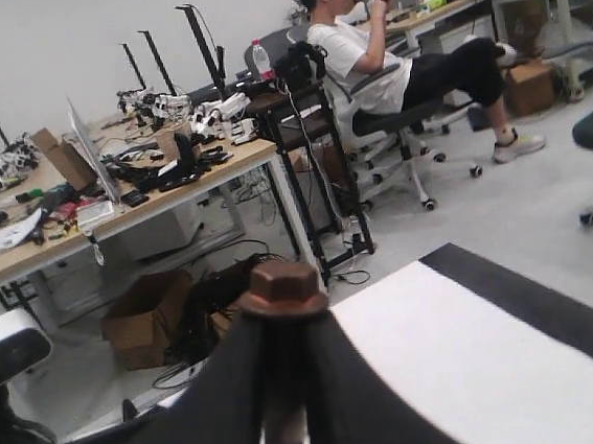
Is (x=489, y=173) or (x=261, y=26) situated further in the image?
(x=261, y=26)

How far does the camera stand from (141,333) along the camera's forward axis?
2104 millimetres

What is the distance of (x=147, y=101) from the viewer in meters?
3.364

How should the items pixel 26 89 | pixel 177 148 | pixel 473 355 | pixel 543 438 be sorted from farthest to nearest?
pixel 26 89 > pixel 177 148 > pixel 473 355 > pixel 543 438

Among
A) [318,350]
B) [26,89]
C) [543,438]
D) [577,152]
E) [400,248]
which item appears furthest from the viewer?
[26,89]

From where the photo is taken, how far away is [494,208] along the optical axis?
95.24 inches

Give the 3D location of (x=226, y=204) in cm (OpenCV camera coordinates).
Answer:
(-44.6, -11.3, 325.1)

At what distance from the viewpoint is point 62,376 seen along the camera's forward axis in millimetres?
2402

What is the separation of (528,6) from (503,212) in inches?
70.37

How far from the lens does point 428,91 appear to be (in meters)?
2.464

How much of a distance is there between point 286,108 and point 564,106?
6.589ft

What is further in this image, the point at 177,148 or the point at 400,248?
the point at 400,248

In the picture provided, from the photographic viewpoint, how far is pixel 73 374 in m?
2.386

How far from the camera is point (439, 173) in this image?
9.652ft

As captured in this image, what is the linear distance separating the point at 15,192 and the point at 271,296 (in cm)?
292.1

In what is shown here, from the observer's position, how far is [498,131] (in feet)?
9.225

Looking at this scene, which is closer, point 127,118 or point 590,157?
point 590,157

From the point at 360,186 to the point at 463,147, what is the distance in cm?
68.5

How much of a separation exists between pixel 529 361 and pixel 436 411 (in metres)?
0.127

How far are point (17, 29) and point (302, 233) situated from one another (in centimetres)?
282.2

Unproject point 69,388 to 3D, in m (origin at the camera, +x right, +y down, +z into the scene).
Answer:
(-1.004, 0.734, 2.289)

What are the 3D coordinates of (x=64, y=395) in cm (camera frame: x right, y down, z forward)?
(-100.9, 75.3, 225.0)

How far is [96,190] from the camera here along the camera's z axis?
2108 millimetres
